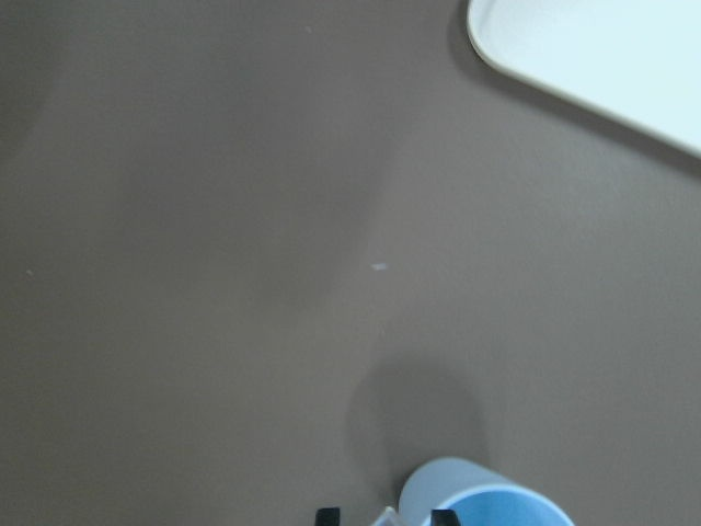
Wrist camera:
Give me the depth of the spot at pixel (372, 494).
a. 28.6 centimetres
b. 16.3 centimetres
a.
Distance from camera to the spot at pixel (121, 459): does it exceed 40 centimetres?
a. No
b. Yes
a.
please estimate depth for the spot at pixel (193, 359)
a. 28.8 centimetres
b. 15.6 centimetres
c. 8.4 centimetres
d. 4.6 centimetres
a.
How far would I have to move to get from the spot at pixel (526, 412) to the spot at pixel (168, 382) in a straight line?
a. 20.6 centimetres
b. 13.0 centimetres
a.
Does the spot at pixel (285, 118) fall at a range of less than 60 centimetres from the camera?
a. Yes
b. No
a.
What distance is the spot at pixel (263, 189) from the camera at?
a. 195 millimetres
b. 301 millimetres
b.
